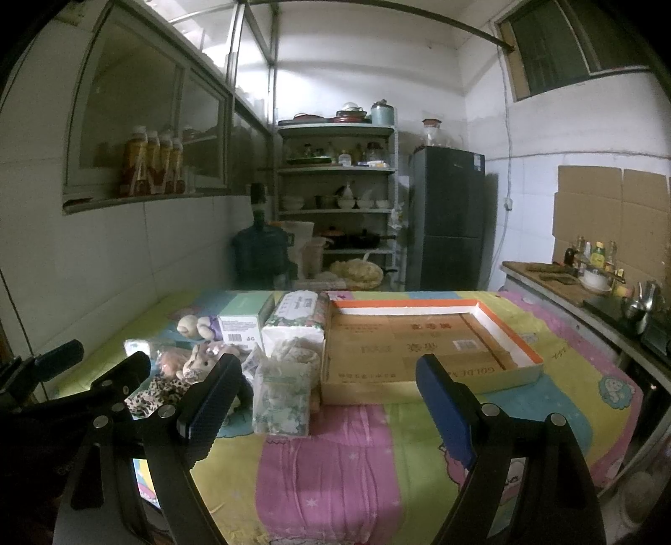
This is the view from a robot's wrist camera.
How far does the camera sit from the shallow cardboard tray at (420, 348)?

I'd say 35.8 cm.

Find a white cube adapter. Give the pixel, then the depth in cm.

No white cube adapter in view, so I can't say.

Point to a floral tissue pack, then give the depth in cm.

(283, 396), 22.1 cm

